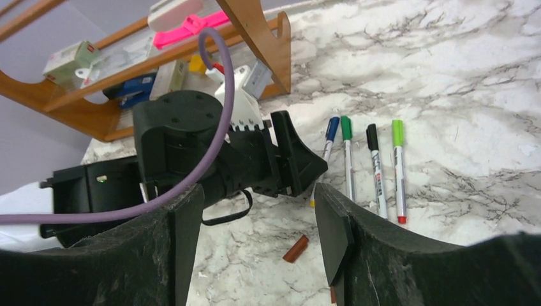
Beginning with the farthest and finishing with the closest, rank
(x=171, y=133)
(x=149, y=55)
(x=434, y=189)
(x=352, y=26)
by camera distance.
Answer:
1. (x=352, y=26)
2. (x=149, y=55)
3. (x=434, y=189)
4. (x=171, y=133)

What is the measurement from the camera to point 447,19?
1.369ft

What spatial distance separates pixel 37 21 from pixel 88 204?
721 mm

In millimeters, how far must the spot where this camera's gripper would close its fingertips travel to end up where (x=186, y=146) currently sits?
94

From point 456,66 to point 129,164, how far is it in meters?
0.431

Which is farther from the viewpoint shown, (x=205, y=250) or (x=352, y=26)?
(x=352, y=26)

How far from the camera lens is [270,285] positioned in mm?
371

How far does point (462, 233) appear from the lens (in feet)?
0.990

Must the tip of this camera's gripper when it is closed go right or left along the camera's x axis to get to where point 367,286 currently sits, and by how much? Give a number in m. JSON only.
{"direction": "right", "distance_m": 0.032}

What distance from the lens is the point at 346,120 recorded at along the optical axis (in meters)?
0.411

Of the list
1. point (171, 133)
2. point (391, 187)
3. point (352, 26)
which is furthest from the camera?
point (352, 26)

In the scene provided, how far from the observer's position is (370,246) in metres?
0.074

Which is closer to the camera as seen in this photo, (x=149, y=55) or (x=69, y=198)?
(x=69, y=198)

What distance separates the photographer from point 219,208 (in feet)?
1.510

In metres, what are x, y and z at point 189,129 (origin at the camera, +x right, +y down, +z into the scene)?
(-0.063, -0.019, 0.208)

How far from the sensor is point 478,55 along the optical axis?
0.374 m

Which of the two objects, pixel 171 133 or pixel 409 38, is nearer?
pixel 171 133

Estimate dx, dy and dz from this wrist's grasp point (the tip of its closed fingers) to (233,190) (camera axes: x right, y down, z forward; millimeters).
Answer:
(-34, 19, 137)

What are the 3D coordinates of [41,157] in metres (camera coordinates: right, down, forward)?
(-0.570, 0.007, 0.674)

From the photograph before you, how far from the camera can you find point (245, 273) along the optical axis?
0.393 meters

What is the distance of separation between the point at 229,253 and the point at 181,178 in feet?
0.731

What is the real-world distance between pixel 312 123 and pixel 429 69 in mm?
185

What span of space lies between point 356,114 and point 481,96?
156 mm

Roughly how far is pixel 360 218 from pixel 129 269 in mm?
70

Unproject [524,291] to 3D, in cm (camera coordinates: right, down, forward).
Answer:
(3.0, 1.6, 3.2)

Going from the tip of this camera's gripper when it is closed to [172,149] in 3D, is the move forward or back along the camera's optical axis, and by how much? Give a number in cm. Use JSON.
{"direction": "forward", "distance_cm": 6.9}

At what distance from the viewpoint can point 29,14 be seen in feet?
1.166
